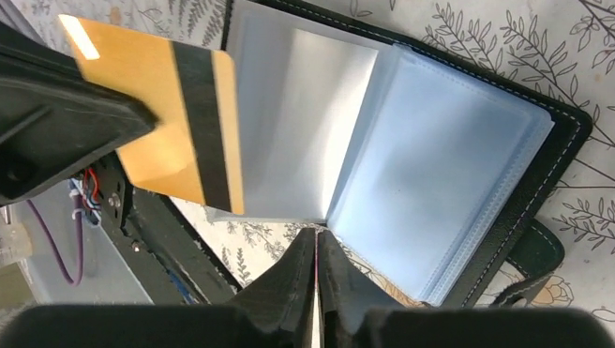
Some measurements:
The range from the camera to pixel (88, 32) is 12.5 centimetres.
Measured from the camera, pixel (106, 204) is 41.9 centimetres away.
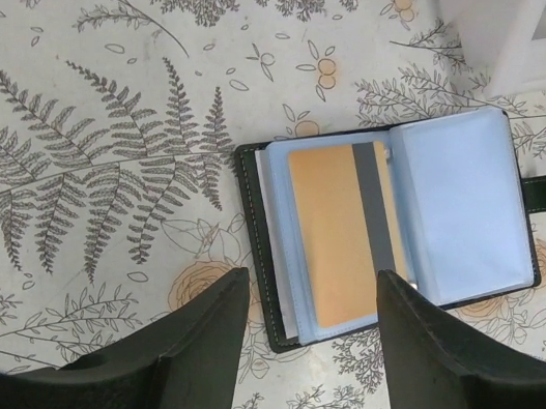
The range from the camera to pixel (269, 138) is 23.0 centimetres.
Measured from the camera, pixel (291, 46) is 23.5 centimetres away.
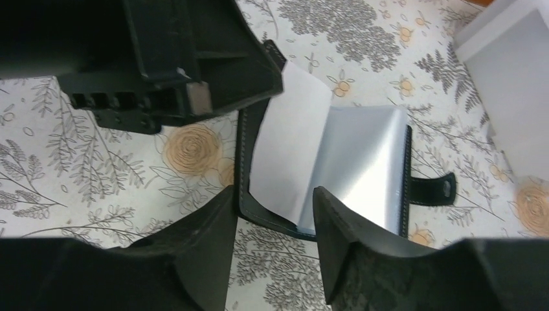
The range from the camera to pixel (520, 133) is 22.8 centimetres.
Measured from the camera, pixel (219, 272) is 10.4 centimetres away.
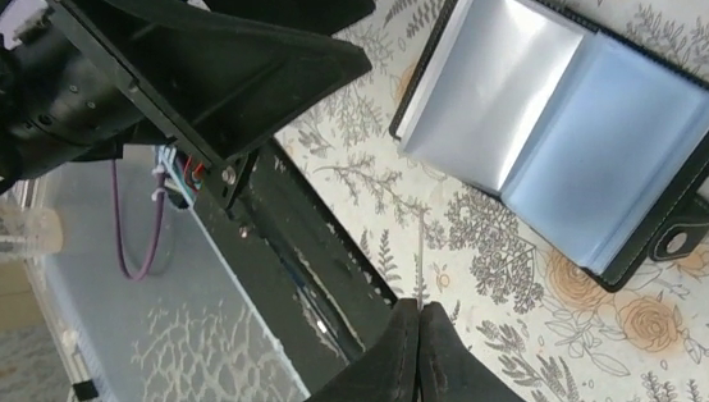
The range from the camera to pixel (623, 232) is 24.6 centimetres.
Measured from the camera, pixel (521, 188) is 28.3 centimetres away.
